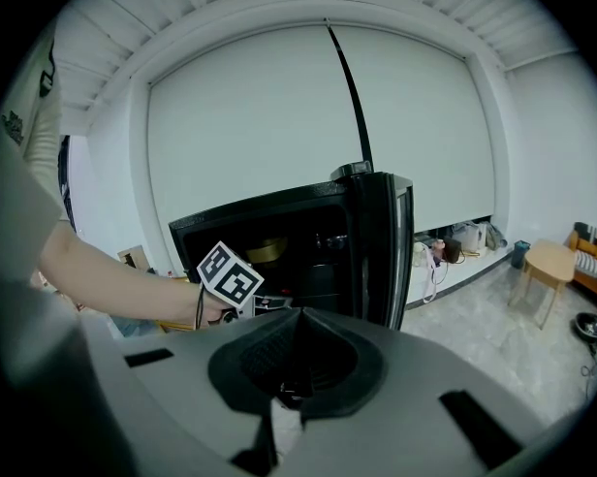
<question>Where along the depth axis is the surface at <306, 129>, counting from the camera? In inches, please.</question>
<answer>33.6</answer>
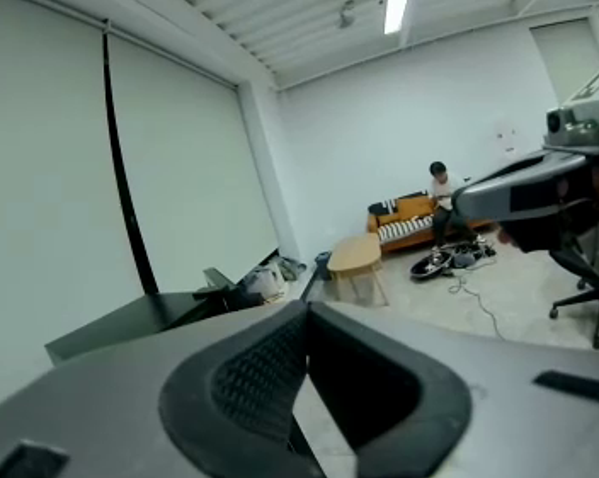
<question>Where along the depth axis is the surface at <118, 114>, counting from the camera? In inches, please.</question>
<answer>49.1</answer>
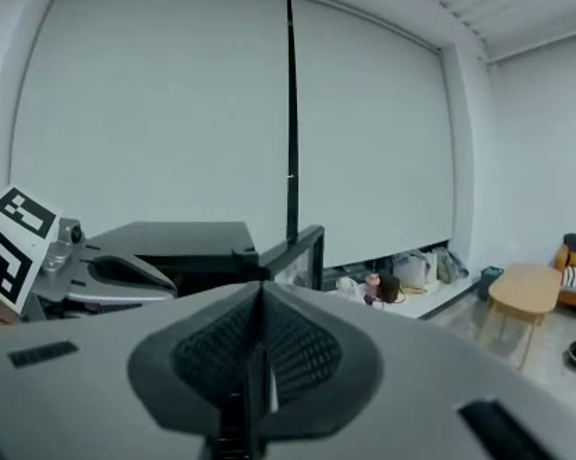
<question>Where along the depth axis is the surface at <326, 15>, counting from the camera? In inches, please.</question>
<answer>42.1</answer>
